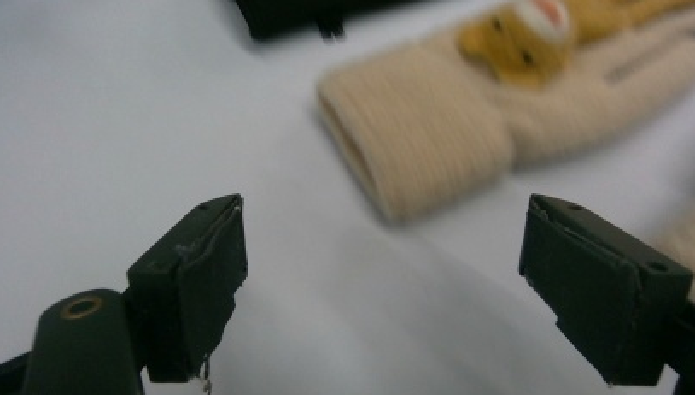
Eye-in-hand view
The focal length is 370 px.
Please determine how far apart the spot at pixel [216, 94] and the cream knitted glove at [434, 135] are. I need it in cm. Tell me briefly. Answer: About 10.7 cm apart.
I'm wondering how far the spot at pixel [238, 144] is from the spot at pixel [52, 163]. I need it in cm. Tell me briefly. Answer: It's about 8.3 cm.
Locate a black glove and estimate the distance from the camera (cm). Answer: There isn't a black glove in this view.
